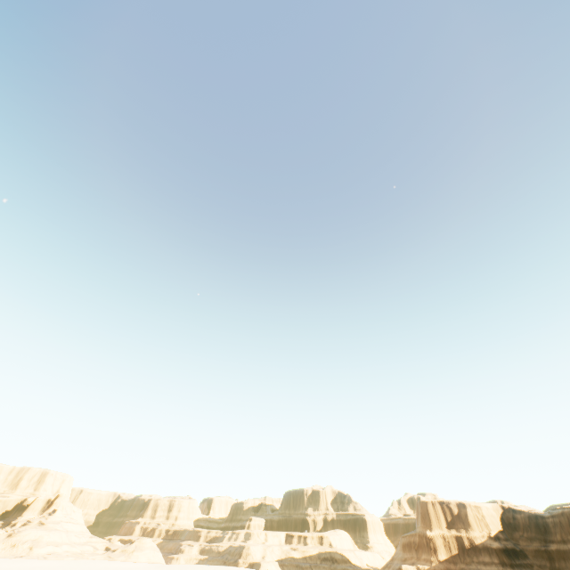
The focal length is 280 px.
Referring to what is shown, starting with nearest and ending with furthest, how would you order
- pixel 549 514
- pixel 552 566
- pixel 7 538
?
1. pixel 552 566
2. pixel 549 514
3. pixel 7 538

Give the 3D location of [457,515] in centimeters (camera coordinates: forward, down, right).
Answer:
(6675, 5392, 4036)

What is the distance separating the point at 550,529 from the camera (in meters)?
61.2

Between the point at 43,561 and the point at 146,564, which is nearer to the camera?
the point at 43,561

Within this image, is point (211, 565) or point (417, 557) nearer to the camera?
point (417, 557)

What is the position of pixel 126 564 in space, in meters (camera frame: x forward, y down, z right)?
(66.38, 65.03, -36.82)

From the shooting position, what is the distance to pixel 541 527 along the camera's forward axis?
62.8m

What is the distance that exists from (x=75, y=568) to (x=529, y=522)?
96.4m

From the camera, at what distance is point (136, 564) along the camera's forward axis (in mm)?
68250

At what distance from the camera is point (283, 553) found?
7500cm

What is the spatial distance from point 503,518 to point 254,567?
60.5 m

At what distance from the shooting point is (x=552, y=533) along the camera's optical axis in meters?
60.7

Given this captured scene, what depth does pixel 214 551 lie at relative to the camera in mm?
79188

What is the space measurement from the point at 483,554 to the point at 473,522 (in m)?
5.71

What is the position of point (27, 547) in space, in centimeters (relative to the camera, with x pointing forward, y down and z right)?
(6744, 6206, -6101)

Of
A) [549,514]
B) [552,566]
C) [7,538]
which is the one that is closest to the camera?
[552,566]

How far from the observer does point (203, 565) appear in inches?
2714

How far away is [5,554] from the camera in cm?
6519

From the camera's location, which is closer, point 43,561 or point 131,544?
point 43,561

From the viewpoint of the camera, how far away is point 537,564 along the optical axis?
58906 millimetres

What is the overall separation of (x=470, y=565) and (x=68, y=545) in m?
96.1

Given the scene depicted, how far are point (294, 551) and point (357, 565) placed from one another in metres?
16.6

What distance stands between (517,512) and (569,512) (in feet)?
33.5
